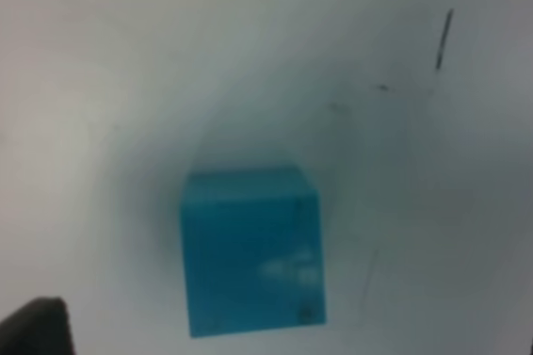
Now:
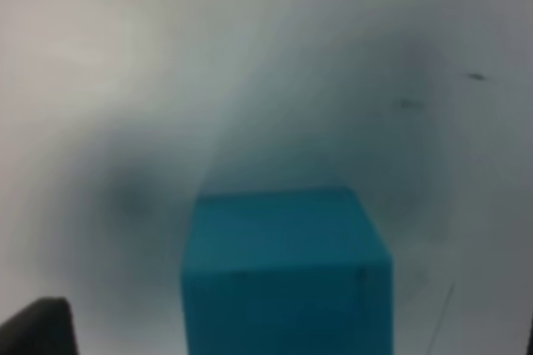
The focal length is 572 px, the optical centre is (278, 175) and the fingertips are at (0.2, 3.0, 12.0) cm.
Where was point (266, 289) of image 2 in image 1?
[238, 217]
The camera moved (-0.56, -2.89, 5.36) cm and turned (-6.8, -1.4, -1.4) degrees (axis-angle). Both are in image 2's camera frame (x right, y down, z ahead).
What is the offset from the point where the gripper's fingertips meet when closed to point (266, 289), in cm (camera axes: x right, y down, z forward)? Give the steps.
Same point in image 1: (238, 217)
Lens distortion: small
With the camera's turn undone = (238, 217) rotated by (6.8, 1.4, 1.4) degrees = (252, 148)
Disparity in y = 148 - 289 = -141 px
Pixels from centre = 148 - 175 = -27 px
Depth = (focal length * move down - pixels from centre * move ahead) / disparity = (572 * (-2.89) - (-27) * 5.36) / (-141) = (-1653.08 - (-144.72)) / (-141) = -1508.36 / (-141) = 10.7 cm
Right of the camera = (x - centre x) * depth / focal length = (266 - 278) * 10.7 / 572 = -0.2 cm
Down from the camera = (y - centre y) * depth / focal length = (289 - 175) * 10.7 / 572 = 2.1 cm
From the fingertips = (right, down, depth) - fingertips = (-0.2, 2.1, 10.7) - (0.2, 3.0, 12.0) = (-0.4, -0.9, -1.3) cm
Between the fingers? maybe
